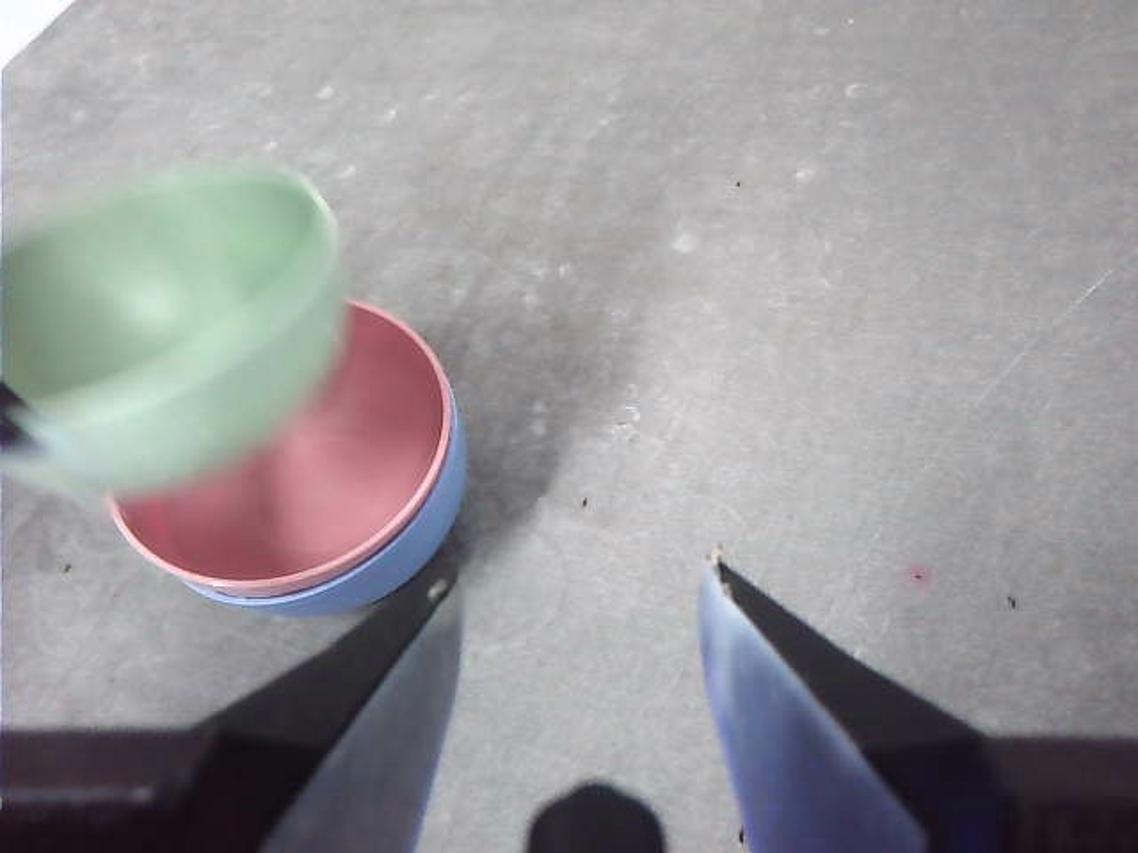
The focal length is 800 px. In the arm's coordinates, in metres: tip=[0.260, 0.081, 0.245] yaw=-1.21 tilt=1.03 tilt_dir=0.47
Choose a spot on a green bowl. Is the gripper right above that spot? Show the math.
Green bowl: pixel (171, 311)
Going straight down, the gripper lands at: (680, 843)
Offset right in the picture ≈ -0.206 m
Offset up in the picture ≈ 0.199 m
Picture right, in the arm's axes = (cos(yaw), sin(yaw)) = (cos(-1.21), sin(-1.21)) = (0.353, -0.936)
Picture up, in the arm's axes = (-sin(yaw), cos(yaw)) = (0.936, 0.353)
Move = offset right × picture right + offset up × picture up = -0.206 × (0.353, -0.936) + 0.199 × (0.936, 0.353) = (0.114, 0.263) m
New position = tip + move = (0.260, 0.081) + (0.114, 0.263) = (0.374, 0.344) m
Length of the move = √(0.114² + 0.263²) = 0.287 m
Lined up (within 0.02 m)? 0.287 ≥ 0.02, so no
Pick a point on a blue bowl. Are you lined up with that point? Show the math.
Blue bowl: pixel (404, 555)
Going straight down, the gripper lands at: (680, 843)
Offset right in the picture ≈ -0.107 m
Offset up in the picture ≈ 0.102 m
Picture right, in the arm's axes = (cos(yaw), sin(yaw)) = (cos(-1.21), sin(-1.21)) = (0.353, -0.936)
Picture up, in the arm's axes = (-sin(yaw), cos(yaw)) = (0.936, 0.353)
Move = offset right × picture right + offset up × picture up = -0.107 × (0.353, -0.936) + 0.102 × (0.936, 0.353) = (0.058, 0.136) m
New position = tip + move = (0.260, 0.081) + (0.058, 0.136) = (0.318, 0.217) m
Length of the move = √(0.058² + 0.136²) = 0.148 m
Lined up (within 0.02 m)? 0.148 ≥ 0.02, so no
